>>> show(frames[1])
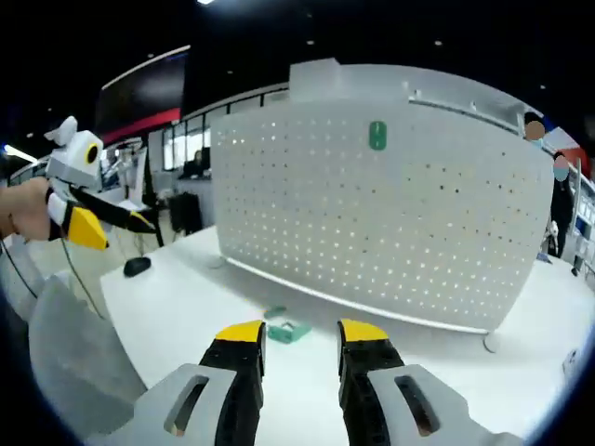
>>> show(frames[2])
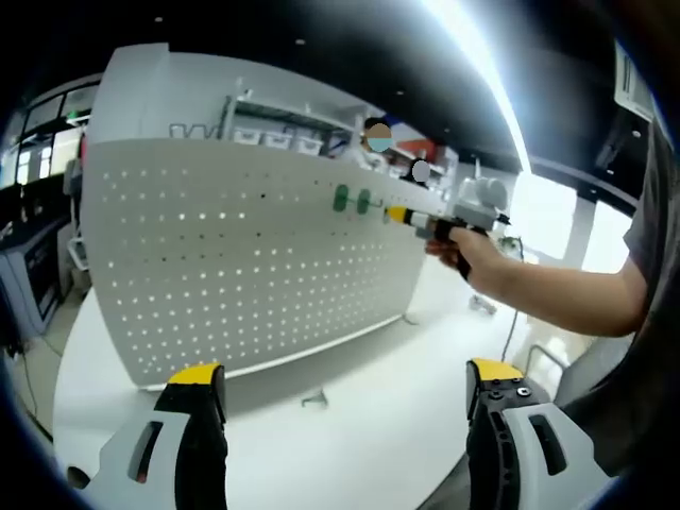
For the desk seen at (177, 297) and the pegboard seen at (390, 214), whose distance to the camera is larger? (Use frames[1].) the desk
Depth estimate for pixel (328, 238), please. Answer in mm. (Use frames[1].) 342 mm
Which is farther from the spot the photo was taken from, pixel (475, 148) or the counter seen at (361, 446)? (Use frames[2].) pixel (475, 148)
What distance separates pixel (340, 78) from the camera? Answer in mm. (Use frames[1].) 2217 mm
